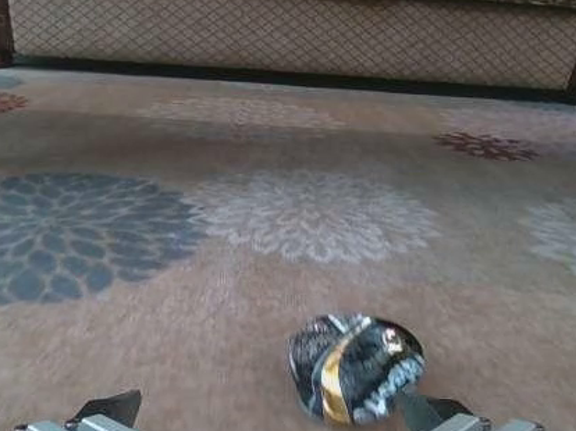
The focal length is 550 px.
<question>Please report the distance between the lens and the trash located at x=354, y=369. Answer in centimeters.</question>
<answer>37.1</answer>
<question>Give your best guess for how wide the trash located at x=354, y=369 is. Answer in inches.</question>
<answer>3.6</answer>
